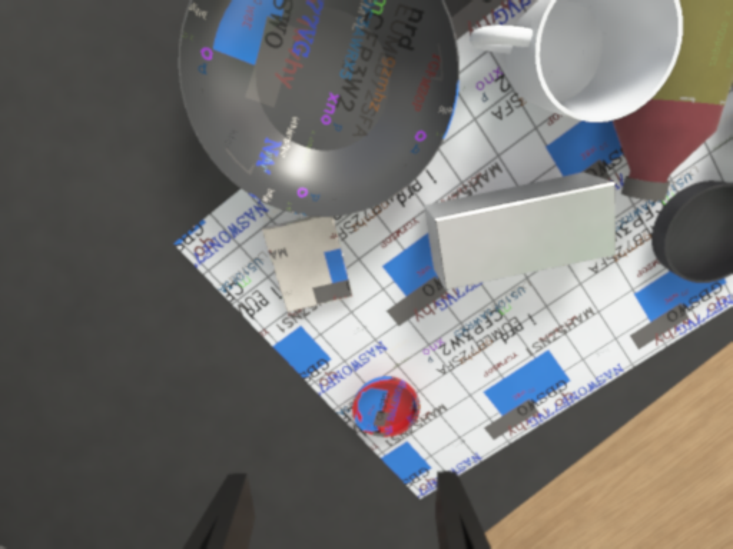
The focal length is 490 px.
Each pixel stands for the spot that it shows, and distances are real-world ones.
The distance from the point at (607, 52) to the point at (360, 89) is 179 millimetres.
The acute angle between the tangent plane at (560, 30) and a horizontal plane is 0°.
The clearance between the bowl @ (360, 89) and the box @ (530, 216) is 31 millimetres.
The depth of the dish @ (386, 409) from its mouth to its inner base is 8 millimetres.
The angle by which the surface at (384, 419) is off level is 2°.
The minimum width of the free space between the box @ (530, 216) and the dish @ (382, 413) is 106 millimetres.
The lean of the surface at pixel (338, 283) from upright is 90°.
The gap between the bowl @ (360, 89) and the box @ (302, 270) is 23 millimetres.
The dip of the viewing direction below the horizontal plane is 69°.
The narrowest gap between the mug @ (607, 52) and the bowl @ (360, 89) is 10 millimetres.
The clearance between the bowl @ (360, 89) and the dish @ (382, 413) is 165 millimetres.
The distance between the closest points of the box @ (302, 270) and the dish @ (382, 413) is 84 millimetres.
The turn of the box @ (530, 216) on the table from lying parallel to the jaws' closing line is 9°.
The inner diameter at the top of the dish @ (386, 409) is 55 millimetres.
